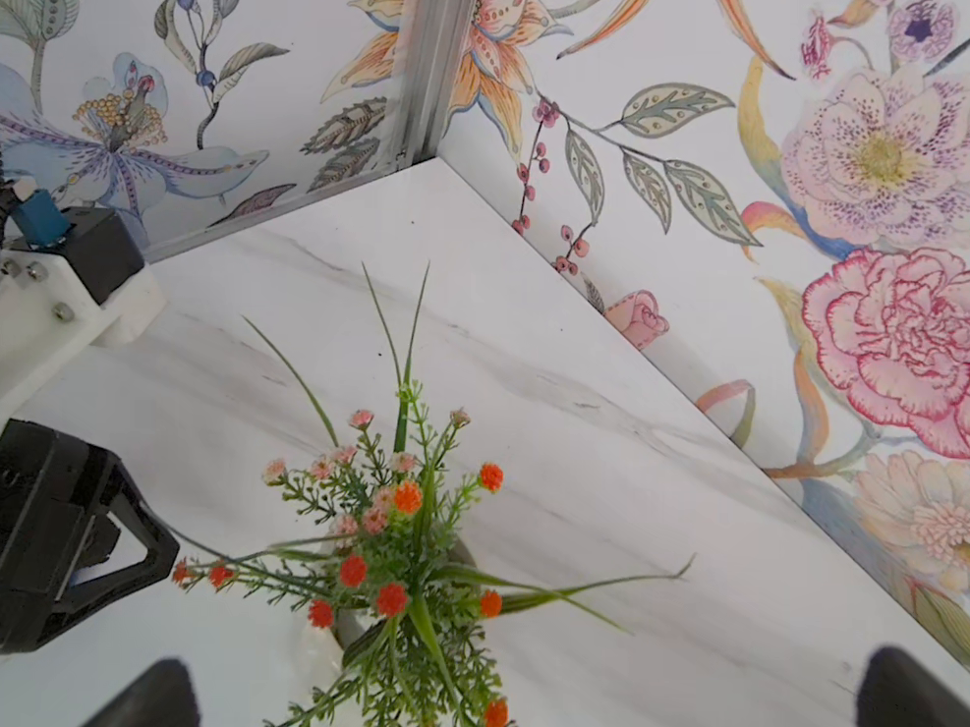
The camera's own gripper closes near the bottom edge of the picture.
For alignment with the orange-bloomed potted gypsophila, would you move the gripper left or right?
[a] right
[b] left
[b] left
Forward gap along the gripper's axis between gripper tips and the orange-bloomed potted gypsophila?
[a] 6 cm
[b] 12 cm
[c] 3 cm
[b] 12 cm
